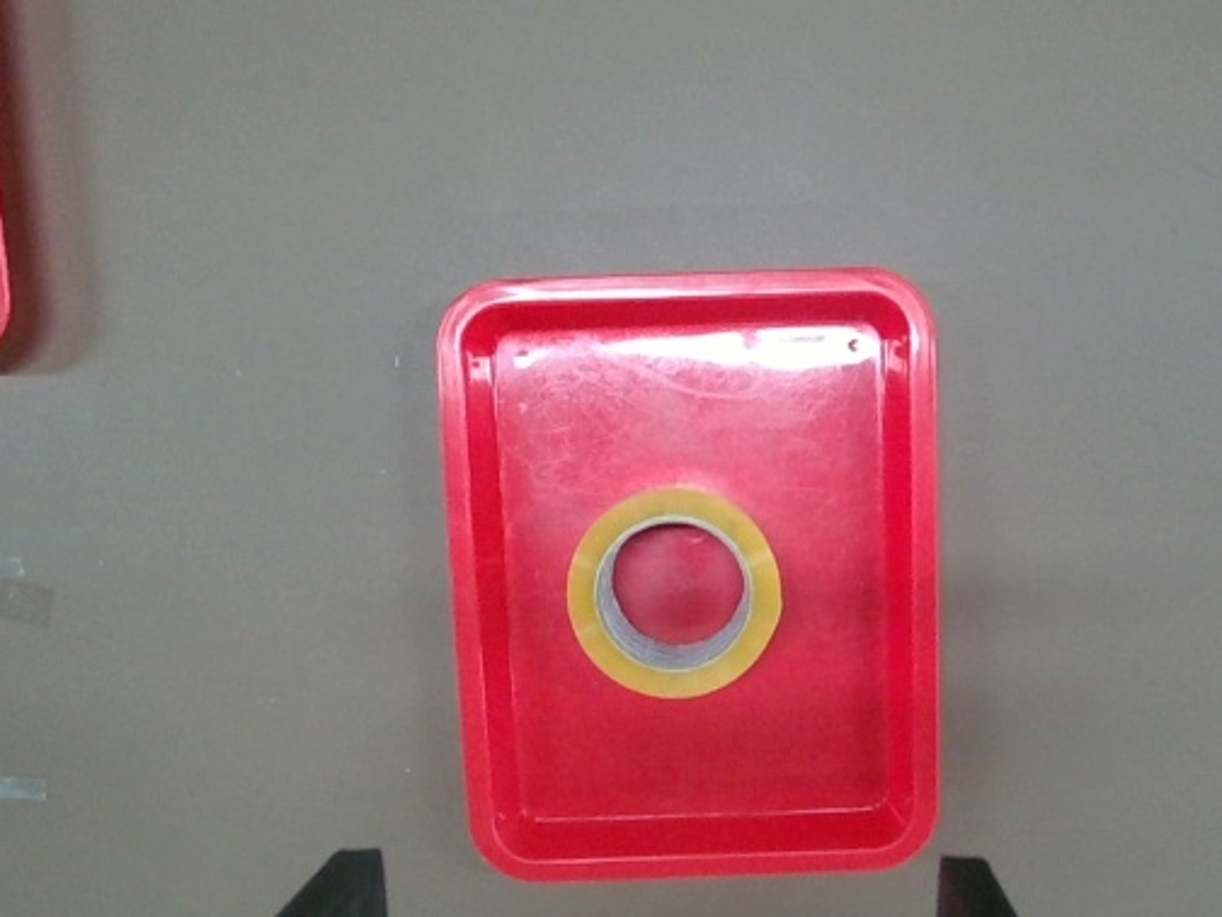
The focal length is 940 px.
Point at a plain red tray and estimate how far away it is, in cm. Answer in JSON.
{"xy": [762, 389], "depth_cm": 52.9}
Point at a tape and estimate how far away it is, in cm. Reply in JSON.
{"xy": [660, 668], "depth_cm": 49.7}
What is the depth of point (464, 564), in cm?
51.0
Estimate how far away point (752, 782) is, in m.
0.56
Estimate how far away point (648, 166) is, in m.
0.52
